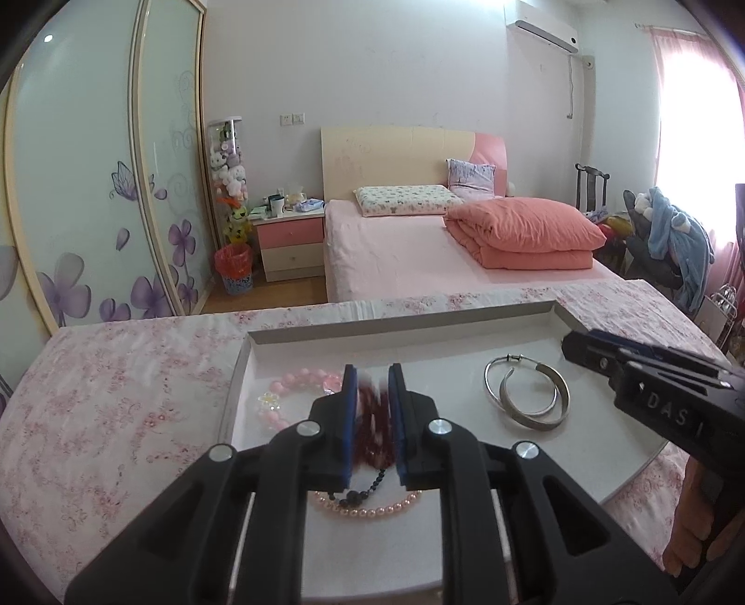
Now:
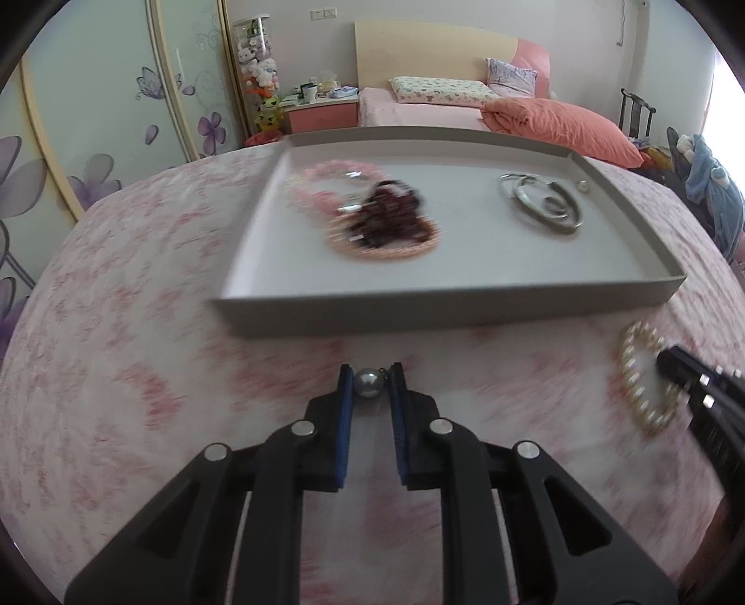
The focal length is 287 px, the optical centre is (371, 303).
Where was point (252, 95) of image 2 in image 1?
[222, 204]
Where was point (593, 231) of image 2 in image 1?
[581, 411]
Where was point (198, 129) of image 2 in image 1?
[168, 238]
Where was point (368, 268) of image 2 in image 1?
[357, 526]
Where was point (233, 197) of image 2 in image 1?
[200, 401]
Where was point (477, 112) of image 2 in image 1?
[441, 220]
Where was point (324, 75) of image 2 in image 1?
[291, 186]
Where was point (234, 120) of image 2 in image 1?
[205, 229]
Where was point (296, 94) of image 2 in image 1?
[264, 206]
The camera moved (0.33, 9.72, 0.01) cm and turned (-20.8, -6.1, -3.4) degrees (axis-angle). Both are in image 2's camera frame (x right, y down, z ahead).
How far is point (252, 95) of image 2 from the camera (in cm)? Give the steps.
Same point in image 1: (222, 204)
Lens distortion: too large to triangulate
Depth ≈ 147.4 cm
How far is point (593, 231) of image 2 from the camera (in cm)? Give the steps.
Same point in image 1: (581, 411)
Lens distortion: too large to triangulate
Depth ≈ 19.3 cm
